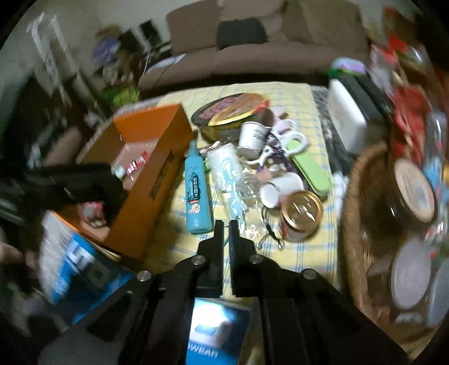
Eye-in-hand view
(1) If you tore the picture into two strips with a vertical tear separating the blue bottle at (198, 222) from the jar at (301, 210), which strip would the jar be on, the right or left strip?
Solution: Right
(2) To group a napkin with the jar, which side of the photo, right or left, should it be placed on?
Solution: Right
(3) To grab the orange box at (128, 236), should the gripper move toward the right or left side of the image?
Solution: Left
